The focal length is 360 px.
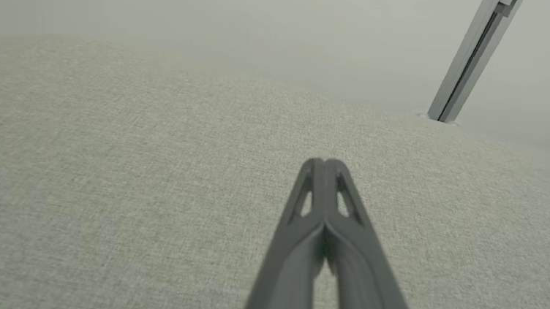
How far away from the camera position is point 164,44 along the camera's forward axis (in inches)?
29.46

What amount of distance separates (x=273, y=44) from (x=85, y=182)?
531 mm

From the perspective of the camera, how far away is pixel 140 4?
0.71m

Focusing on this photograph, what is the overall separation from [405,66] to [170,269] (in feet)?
2.01

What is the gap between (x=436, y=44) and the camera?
638mm

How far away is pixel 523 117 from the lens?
2.236ft

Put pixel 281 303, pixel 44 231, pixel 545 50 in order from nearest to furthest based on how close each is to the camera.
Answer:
pixel 281 303, pixel 44 231, pixel 545 50

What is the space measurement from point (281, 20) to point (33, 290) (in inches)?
23.54

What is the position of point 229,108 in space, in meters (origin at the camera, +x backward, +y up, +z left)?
(-0.344, 0.043, 0.041)

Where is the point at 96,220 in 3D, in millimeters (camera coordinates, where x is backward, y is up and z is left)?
(-218, -36, 98)

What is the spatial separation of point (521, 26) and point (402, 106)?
10.35 inches

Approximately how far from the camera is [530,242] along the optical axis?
0.25 m

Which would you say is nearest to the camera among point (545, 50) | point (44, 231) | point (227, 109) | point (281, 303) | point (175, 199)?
point (281, 303)

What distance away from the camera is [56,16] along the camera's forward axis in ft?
2.52

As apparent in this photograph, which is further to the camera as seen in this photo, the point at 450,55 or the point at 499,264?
the point at 450,55

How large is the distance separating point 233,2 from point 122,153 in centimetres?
49.8

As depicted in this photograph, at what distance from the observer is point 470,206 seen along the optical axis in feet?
0.89

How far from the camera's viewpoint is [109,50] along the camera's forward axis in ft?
1.40

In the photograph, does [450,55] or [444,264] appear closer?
[444,264]

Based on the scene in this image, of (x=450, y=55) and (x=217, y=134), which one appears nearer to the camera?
(x=217, y=134)

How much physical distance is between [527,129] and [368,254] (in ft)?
2.68

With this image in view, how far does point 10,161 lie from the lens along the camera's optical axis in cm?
24.6

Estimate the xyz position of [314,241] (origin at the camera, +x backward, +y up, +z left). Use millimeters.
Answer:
(-78, -19, -9)
